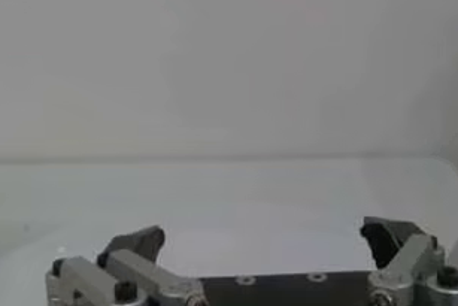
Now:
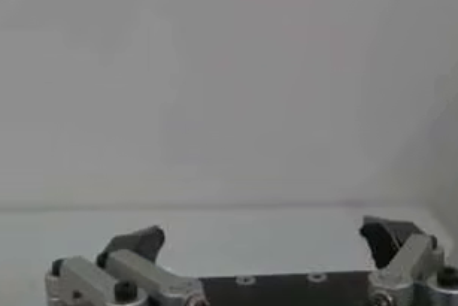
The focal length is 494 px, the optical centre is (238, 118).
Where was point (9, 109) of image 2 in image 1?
[11, 57]
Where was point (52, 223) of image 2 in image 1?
[57, 172]
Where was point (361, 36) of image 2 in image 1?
out of view
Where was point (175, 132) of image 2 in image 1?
[178, 78]
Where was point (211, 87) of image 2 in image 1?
[213, 29]
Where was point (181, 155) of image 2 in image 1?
[185, 103]
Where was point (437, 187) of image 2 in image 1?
out of view
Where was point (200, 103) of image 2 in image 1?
[203, 47]
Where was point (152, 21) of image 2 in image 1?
out of view
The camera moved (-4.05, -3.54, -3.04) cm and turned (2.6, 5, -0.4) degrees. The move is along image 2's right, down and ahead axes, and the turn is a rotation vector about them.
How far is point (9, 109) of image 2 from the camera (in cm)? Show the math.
In image 1: (11, 57)
Lens distortion: small
With the camera's turn undone = (11, 57) rotated by (-2.6, -5, 0.4) degrees = (-42, 76)
Parallax in x = -42 − 9 = -51 px
Pixels from centre = -42 − 238 = -280 px
Depth = (focal length × move right − pixels from centre × move ahead) / parallax = (494 × (-4.05) − (-280) × (-3.04)) / (-51) = (-2000.7 − 851.2) / (-51) = -2851.9 / (-51) = 55.9 cm
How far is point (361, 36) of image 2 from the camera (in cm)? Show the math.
In image 1: out of view, so can't triangulate
Depth by eye ≈ 53.3 cm
